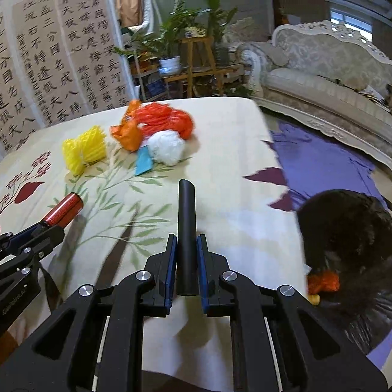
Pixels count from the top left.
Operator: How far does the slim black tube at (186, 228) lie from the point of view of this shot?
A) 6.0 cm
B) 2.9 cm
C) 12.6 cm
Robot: C
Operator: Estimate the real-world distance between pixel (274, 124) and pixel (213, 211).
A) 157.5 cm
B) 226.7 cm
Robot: A
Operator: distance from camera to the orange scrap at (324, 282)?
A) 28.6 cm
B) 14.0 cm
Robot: A
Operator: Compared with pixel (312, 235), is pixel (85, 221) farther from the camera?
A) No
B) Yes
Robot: A
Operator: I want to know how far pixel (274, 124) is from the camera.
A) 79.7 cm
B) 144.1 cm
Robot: B
